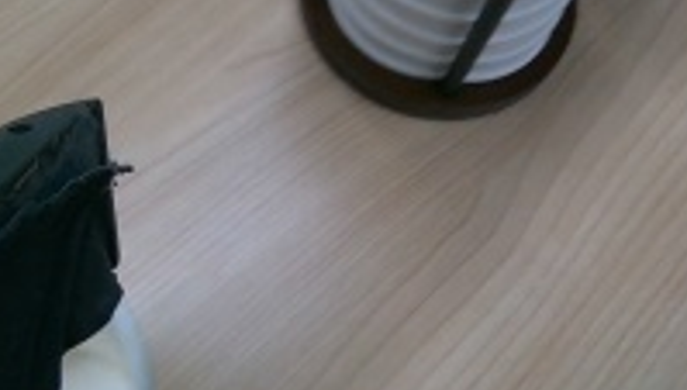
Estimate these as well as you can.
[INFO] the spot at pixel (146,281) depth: 24.6 centimeters
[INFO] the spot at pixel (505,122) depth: 27.3 centimeters
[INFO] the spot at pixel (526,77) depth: 26.7 centimeters
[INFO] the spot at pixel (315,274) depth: 25.1 centimeters
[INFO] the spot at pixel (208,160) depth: 26.0 centimeters
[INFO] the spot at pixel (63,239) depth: 8.3 centimeters
